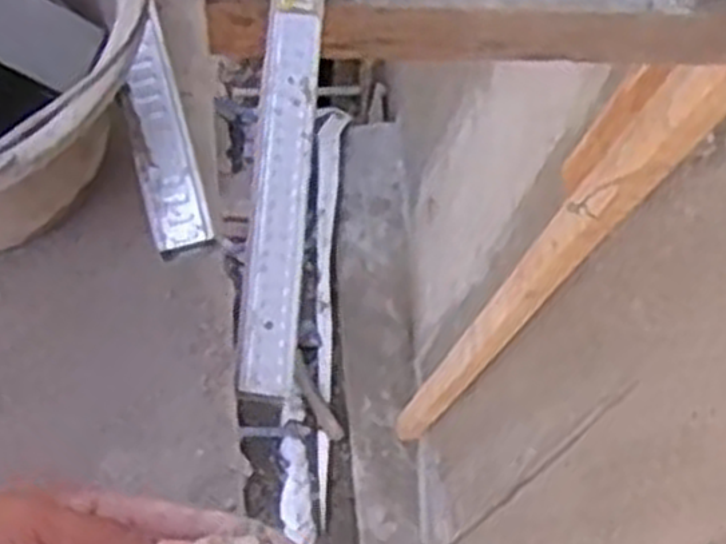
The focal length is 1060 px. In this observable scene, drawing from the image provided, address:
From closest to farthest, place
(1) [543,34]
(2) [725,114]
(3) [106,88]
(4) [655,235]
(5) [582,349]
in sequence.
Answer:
(3) [106,88] → (1) [543,34] → (2) [725,114] → (4) [655,235] → (5) [582,349]

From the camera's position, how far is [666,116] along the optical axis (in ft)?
3.398

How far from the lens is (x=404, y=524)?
88.34 inches

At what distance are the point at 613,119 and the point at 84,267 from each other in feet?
2.205

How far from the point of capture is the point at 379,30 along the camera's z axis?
0.831 metres

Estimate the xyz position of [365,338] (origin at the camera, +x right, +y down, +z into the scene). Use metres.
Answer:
(0.000, 0.158, 2.495)

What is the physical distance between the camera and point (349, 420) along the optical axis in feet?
7.953

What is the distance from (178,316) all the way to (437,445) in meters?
1.545

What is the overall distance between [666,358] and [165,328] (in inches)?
24.50

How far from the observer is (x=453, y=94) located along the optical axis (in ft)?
7.118

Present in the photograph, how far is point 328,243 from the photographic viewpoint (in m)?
2.651

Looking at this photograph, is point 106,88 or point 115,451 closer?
point 106,88

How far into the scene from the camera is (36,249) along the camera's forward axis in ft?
2.186

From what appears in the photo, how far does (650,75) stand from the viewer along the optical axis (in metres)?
1.055

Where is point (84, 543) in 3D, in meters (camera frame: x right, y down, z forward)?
(-0.099, 0.097, 0.365)

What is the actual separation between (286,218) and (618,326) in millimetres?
602

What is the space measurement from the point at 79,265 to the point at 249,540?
1.063 feet

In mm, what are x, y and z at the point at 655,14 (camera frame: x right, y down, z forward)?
(218, -195, 842)

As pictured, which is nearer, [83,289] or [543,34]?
[83,289]

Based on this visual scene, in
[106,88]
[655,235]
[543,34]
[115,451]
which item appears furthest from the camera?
[655,235]

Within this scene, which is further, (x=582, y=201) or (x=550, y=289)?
(x=550, y=289)

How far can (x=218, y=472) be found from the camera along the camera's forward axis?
631mm

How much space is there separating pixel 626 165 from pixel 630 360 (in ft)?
0.698
